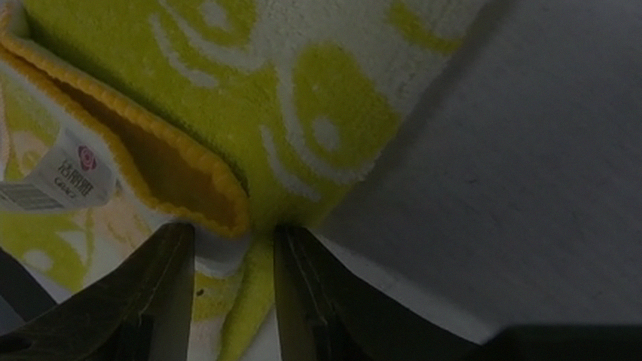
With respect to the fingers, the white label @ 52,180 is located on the left.
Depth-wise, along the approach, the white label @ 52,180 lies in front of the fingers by 3 cm.
